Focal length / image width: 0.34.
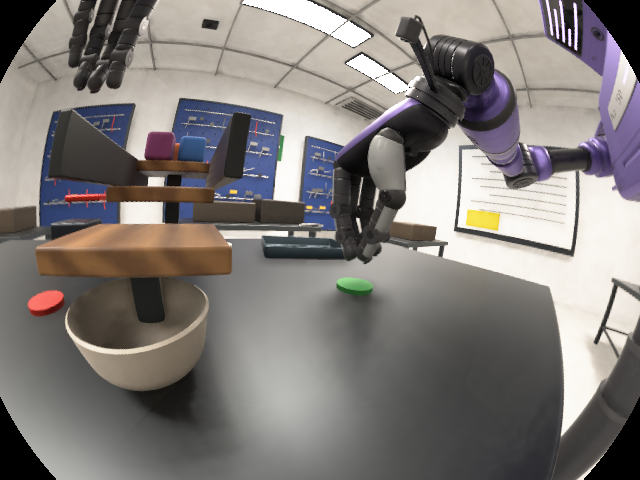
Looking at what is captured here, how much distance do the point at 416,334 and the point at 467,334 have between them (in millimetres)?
70

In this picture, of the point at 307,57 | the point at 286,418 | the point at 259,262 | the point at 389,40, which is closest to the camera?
the point at 286,418

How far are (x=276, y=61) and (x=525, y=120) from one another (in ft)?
14.322

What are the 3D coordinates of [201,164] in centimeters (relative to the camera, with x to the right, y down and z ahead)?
(-19.9, -12.7, 30.7)

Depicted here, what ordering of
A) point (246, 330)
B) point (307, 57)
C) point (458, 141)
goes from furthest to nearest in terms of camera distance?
point (458, 141) → point (307, 57) → point (246, 330)

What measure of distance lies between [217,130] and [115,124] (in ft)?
6.095

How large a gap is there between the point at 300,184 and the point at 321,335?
4.028 m

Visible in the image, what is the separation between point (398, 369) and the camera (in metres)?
0.150

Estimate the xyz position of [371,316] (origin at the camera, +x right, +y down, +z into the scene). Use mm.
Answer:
(63, 94, 247)

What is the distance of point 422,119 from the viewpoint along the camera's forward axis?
0.735ft

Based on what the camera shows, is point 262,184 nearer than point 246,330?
No

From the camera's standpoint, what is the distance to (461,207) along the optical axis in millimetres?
3367

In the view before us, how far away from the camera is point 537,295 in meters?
0.298

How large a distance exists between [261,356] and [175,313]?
8.4 centimetres

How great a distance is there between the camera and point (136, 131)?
2.278m

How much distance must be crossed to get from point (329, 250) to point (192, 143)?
377 millimetres

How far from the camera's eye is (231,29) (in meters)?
1.649

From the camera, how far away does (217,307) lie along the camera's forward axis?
226 millimetres

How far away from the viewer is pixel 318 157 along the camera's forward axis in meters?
4.084

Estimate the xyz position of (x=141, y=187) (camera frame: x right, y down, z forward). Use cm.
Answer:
(-19.9, -5.8, 17.6)

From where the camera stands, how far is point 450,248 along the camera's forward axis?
367.2 centimetres

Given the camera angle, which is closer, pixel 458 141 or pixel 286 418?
pixel 286 418
